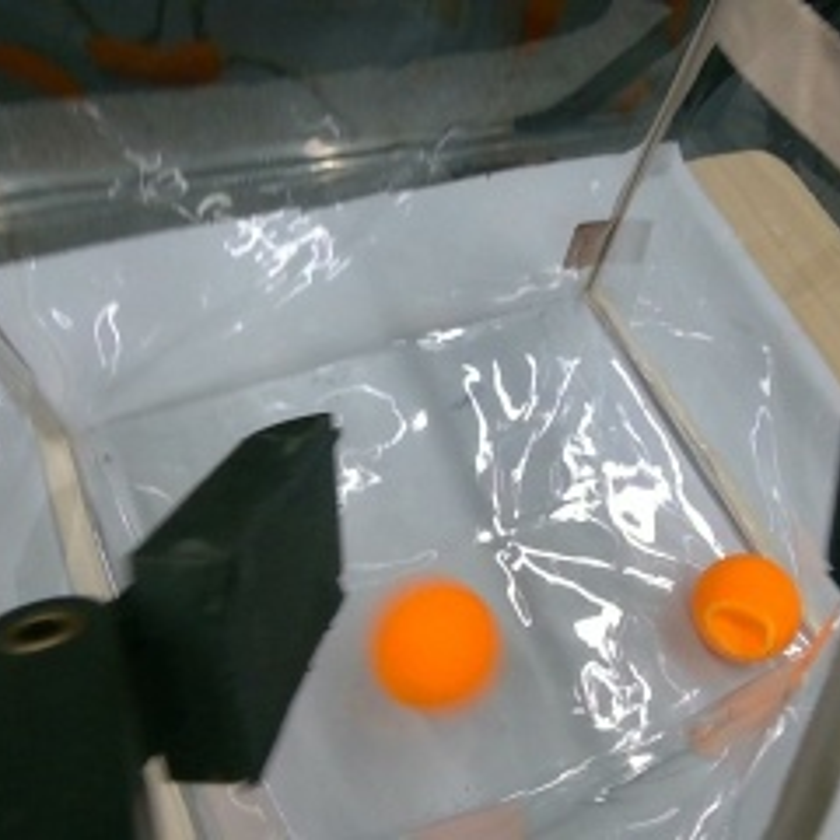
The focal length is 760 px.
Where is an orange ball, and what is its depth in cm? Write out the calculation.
Position in the image: (743, 600)
Edges: (707, 570), (783, 647)
Apparent size = sqrt((783 - 707)**2 + (647 - 570)**2) = 108 px
Real size ~ 3.7 cm
Distance from the camera = focal length * real size / apparent size = 760 * 3.7 / 108 = 26.0 cm
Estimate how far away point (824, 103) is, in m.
0.21
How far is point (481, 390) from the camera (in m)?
0.33
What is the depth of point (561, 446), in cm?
32.8
